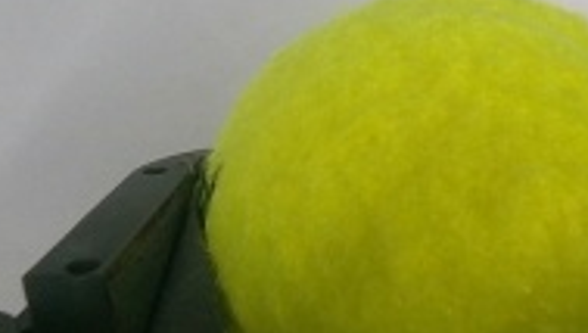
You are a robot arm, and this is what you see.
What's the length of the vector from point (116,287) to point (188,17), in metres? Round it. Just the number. 0.11
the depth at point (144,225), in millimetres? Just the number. 84
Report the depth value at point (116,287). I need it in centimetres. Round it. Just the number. 8
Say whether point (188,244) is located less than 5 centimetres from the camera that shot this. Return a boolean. False
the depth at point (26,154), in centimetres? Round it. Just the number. 18
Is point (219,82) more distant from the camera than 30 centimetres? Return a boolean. False
